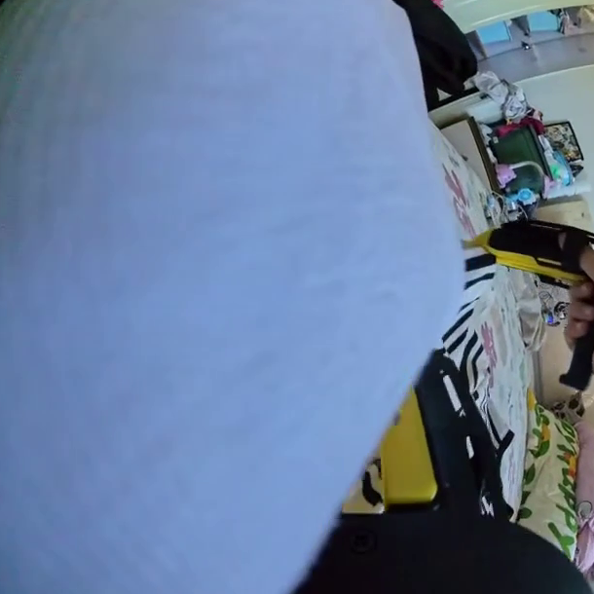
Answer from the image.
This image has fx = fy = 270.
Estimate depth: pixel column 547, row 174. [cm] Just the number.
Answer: 105.7
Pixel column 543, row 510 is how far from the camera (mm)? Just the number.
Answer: 540
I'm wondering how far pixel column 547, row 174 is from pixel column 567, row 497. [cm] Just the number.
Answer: 173.8
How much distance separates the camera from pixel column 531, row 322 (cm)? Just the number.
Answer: 100.0
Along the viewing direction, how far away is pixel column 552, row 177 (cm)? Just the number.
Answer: 105.5
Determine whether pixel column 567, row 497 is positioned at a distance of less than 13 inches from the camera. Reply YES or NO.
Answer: NO.
